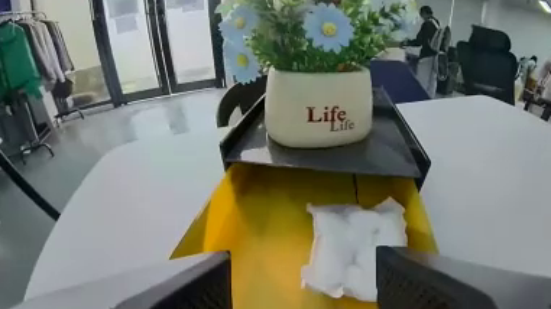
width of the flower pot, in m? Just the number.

0.07

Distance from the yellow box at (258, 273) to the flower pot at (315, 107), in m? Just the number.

0.16

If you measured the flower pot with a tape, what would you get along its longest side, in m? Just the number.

0.11

